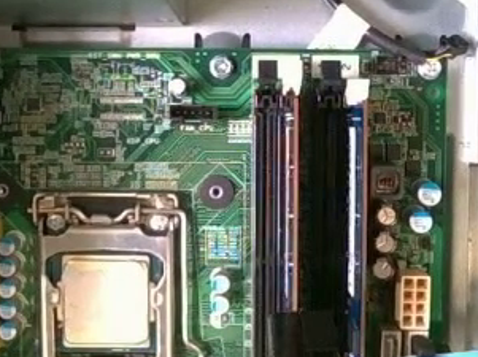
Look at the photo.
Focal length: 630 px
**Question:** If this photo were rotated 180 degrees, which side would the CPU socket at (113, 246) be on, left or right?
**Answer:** Right

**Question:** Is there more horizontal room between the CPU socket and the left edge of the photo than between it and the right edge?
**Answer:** No

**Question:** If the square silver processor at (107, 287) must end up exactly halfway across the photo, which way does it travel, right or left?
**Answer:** Right

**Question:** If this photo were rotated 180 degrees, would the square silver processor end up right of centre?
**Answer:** Yes

